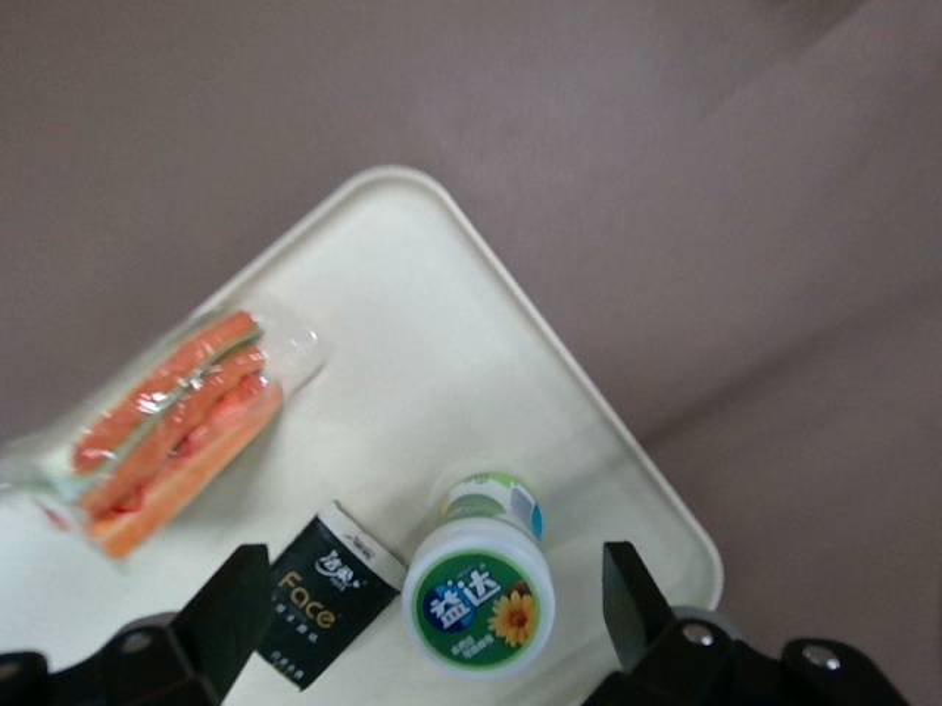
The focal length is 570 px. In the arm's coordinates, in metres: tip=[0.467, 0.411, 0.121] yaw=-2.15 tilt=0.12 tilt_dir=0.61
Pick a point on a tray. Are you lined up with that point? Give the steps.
Tray: pixel (443, 325)
Going straight down, the gripper lands at: (486, 441)
Gap right in the picture ≈ -0.018 m
Gap up in the picture ≈ 0.057 m
Picture right, in the arm's axes = (cos(yaw), sin(yaw)) = (cos(-2.15), sin(-2.15)) = (-0.547, -0.837)
Picture up, in the arm's axes = (-sin(yaw), cos(yaw)) = (0.837, -0.547)
Move = gap right * picture right + gap up * picture up = -0.018 * (-0.547, -0.837) + 0.057 * (0.837, -0.547) = (0.058, -0.016) m
Target = tip + move = (0.467, 0.411) + (0.058, -0.016) = (0.525, 0.395) m
Distance to move = sqrt(0.058^2 + (-0.016)^2) = 0.060 m
Lined up (within 0.02 m)? 0.060 >= 0.02, so no
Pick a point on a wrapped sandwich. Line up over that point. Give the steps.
Wrapped sandwich: pixel (167, 427)
Going straight down, the gripper lands at: (486, 441)
Gap right in the picture ≈ -0.116 m
Gap up in the picture ≈ 0.022 m
Picture right, in the arm's axes = (cos(yaw), sin(yaw)) = (cos(-2.15), sin(-2.15)) = (-0.547, -0.837)
Picture up, in the arm's axes = (-sin(yaw), cos(yaw)) = (0.837, -0.547)
Move = gap right * picture right + gap up * picture up = -0.116 * (-0.547, -0.837) + 0.022 * (0.837, -0.547) = (0.082, 0.085) m
Target = tip + move = (0.467, 0.411) + (0.082, 0.085) = (0.549, 0.496) m
Distance to move = sqrt(0.082^2 + 0.085^2) = 0.118 m
Lined up before the move (within 0.02 m)? 0.118 >= 0.02, so no
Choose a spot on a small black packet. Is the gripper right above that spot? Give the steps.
Small black packet: pixel (327, 596)
Going straight down, the gripper lands at: (486, 441)
Gap right in the picture ≈ -0.072 m
Gap up in the picture ≈ -0.066 m
Picture right, in the arm's axes = (cos(yaw), sin(yaw)) = (cos(-2.15), sin(-2.15)) = (-0.547, -0.837)
Picture up, in the arm's axes = (-sin(yaw), cos(yaw)) = (0.837, -0.547)
Move = gap right * picture right + gap up * picture up = -0.072 * (-0.547, -0.837) + (-0.066) * (0.837, -0.547) = (-0.016, 0.096) m
Target = tip + move = (0.467, 0.411) + (-0.016, 0.096) = (0.451, 0.507) m
Distance to move = sqrt((-0.016)^2 + 0.096^2) = 0.097 m
Lined up (within 0.02 m)? 0.097 >= 0.02, so no
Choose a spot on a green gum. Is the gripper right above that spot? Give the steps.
Green gum: pixel (479, 597)
Going straight down, the gripper lands at: (486, 441)
Gap right in the picture ≈ 0.006 m
Gap up in the picture ≈ -0.032 m
Picture right, in the arm's axes = (cos(yaw), sin(yaw)) = (cos(-2.15), sin(-2.15)) = (-0.547, -0.837)
Picture up, in the arm's axes = (-sin(yaw), cos(yaw)) = (0.837, -0.547)
Move = gap right * picture right + gap up * picture up = 0.006 * (-0.547, -0.837) + (-0.032) * (0.837, -0.547) = (-0.030, 0.012) m
Target = tip + move = (0.467, 0.411) + (-0.030, 0.012) = (0.437, 0.423) m
Distance to move = sqrt((-0.030)^2 + 0.012^2) = 0.032 m
Lined up (within 0.02 m)? 0.032 >= 0.02, so no
